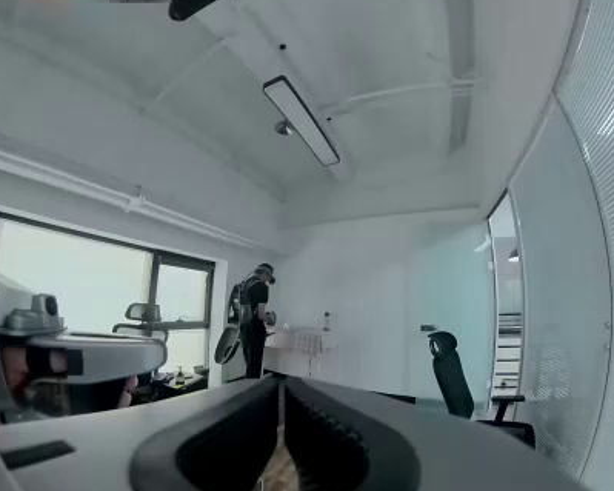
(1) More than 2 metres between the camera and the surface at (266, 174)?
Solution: yes
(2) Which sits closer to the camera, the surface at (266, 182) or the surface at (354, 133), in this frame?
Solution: When the surface at (266, 182) and the surface at (354, 133) are compared by distance to the camera, the closer is the surface at (354, 133).
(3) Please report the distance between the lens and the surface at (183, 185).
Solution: Judging by eye, the surface at (183, 185) is 2.44 metres from the camera.
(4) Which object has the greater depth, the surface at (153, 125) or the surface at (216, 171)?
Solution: Checking the surface at (153, 125) against the surface at (216, 171), the farther from the camera turns out to be the surface at (216, 171).
